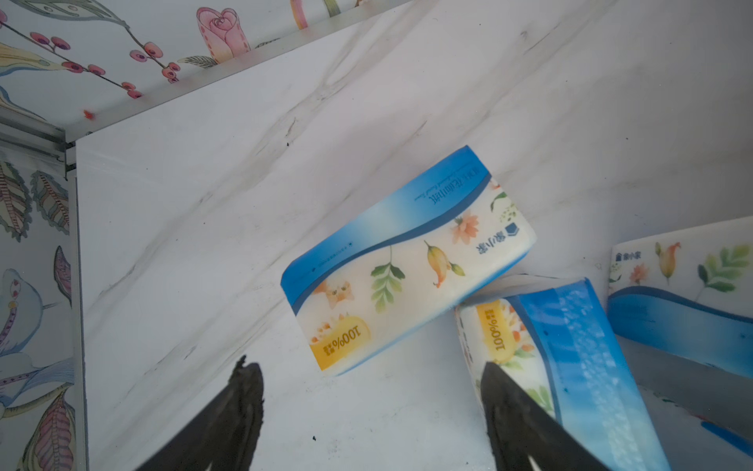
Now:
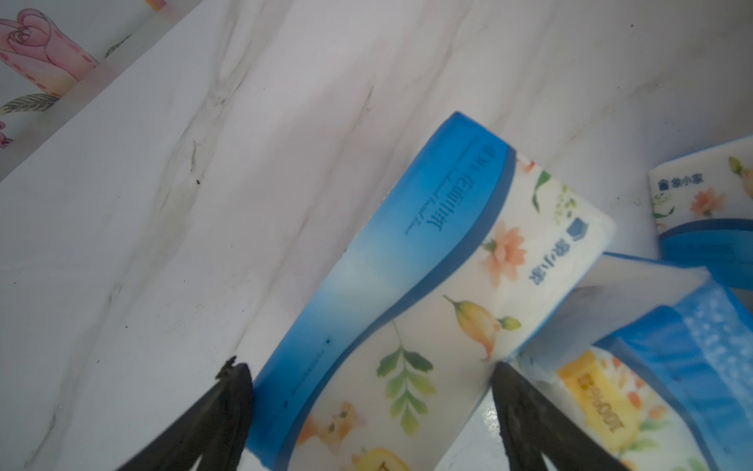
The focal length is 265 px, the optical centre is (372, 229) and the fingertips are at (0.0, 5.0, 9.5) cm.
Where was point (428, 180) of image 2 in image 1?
[437, 176]
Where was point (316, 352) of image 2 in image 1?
[341, 247]
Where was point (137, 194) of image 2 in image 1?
[244, 139]
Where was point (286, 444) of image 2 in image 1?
[306, 290]
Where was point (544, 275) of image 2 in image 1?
[486, 250]
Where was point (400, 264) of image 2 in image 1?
[405, 215]
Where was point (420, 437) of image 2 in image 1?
[384, 317]
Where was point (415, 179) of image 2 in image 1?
[430, 173]
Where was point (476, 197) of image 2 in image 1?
[460, 192]
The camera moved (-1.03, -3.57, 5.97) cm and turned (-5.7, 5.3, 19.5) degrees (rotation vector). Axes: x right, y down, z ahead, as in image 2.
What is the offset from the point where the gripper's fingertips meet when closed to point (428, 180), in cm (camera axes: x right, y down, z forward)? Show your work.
In image 1: (437, 176)
Lens distortion: small
With the camera's turn undone = (437, 176) rotated by (5.7, -5.3, -19.5) degrees = (387, 134)
Parallax in y = 134 - 180 = -46 px
Pixels from centre = 134 - 229 = -95 px
Depth = (focal length · move down - pixels from centre · move ahead) / parallax = (265 · (-3.57) - (-95) · 5.97) / (-46) = (-946.05 - (-567.15)) / (-46) = -378.9 / (-46) = 8.2 cm
Right of the camera = (x - centre x) · depth / focal length = (428 - 372) · 8.2 / 265 = 1.7 cm
Down from the camera = (y - centre y) · depth / focal length = (180 - 229) · 8.2 / 265 = -1.5 cm
Offset = (right, down, depth) - fingertips = (1.7, -1.5, 8.2) - (0.0, 5.0, 9.5) = (1.7, -6.5, -1.3) cm
If I closed now, would that point be between the fingertips? no
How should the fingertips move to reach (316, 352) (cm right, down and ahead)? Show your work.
In image 1: (341, 247)
Lens distortion: small
With the camera's turn undone = (341, 247) rotated by (5.7, -5.3, -19.5) degrees = (320, 235)
Parallax in y = 235 - 352 = -117 px
Pixels from centre = 235 - 229 = 6 px
Depth = (focal length · move down - pixels from centre · move ahead) / parallax = (265 · (-3.57) - 6 · 5.97) / (-117) = (-946.05 - 35.82) / (-117) = -981.87 / (-117) = 8.4 cm
Right of the camera ≈ -1.8 cm
Down from the camera ≈ 3.7 cm
Offset = (right, down, depth) - fingertips = (-1.8, 3.7, 8.4) - (0.0, 5.0, 9.5) = (-1.8, -1.3, -1.1) cm
If I closed now, would that point be between the fingertips? maybe
